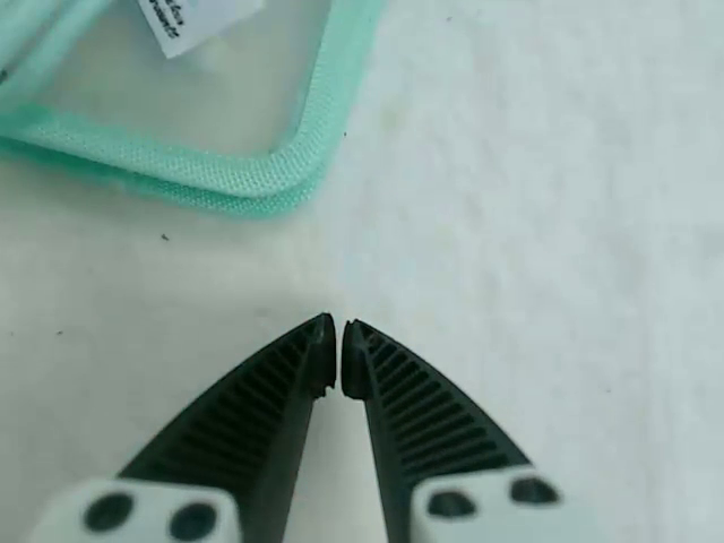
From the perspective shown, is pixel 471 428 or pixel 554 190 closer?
pixel 471 428

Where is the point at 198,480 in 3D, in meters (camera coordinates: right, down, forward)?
(-0.026, 0.035, 0.084)

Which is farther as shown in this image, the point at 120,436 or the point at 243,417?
the point at 120,436

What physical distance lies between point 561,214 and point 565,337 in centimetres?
4.1

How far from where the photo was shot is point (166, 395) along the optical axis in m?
0.16

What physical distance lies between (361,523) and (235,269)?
0.09 metres

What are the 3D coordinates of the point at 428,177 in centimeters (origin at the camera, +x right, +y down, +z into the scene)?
(2.4, -2.9, 17.3)

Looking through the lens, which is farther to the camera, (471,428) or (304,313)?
(304,313)

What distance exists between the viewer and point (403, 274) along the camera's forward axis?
0.17 meters

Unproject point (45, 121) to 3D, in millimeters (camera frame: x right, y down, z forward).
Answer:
(-97, -44, 161)

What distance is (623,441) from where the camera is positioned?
0.17 m

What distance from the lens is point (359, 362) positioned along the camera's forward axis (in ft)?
0.40

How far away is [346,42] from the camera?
0.17 metres

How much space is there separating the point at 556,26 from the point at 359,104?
0.07 meters

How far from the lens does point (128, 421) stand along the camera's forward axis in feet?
0.53

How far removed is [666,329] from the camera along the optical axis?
168 mm

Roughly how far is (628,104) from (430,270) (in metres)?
0.09

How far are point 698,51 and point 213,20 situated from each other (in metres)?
0.17

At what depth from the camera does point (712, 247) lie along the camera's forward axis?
168 millimetres

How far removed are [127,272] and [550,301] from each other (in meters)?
0.14

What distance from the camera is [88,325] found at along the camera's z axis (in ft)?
0.54
